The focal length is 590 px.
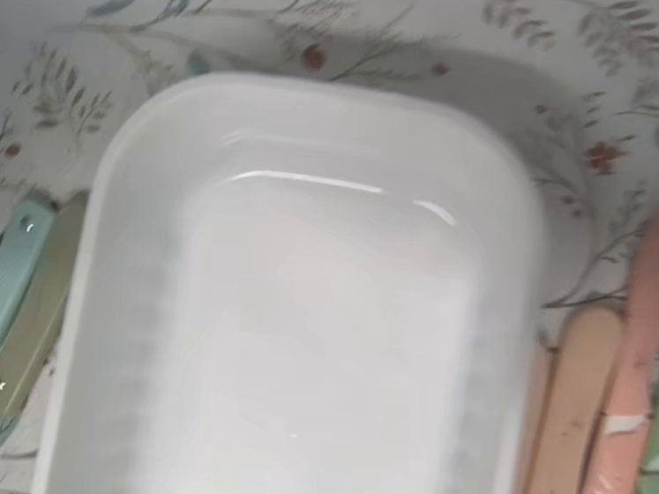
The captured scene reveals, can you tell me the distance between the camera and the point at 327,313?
0.269 metres

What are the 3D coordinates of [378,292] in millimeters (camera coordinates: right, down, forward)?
(21, 20, 269)

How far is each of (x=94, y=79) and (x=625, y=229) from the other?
258 millimetres

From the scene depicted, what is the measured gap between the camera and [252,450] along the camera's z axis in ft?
0.856

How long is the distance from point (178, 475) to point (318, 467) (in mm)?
64

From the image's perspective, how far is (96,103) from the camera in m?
0.299

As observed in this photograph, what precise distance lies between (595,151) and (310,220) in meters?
0.131

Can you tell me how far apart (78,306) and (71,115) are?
0.118 m

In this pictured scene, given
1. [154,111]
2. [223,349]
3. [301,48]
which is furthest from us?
[301,48]

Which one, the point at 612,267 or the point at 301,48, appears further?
the point at 301,48

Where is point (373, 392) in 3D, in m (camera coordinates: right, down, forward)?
(0.019, 0.062, 0.261)

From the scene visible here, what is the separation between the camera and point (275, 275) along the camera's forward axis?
274 millimetres

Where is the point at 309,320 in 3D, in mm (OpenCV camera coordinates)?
(-10, 32, 269)

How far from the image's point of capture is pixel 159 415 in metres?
0.262

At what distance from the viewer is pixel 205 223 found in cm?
28.2

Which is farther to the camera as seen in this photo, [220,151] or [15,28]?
[15,28]

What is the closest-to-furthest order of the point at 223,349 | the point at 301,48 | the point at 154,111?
the point at 154,111, the point at 223,349, the point at 301,48

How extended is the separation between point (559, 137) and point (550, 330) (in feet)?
0.267

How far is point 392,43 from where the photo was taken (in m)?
0.289

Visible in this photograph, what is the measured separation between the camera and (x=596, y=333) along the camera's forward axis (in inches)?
9.88

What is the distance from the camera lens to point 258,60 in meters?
0.294

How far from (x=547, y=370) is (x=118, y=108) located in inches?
9.09

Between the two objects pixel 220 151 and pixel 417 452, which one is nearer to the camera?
pixel 417 452
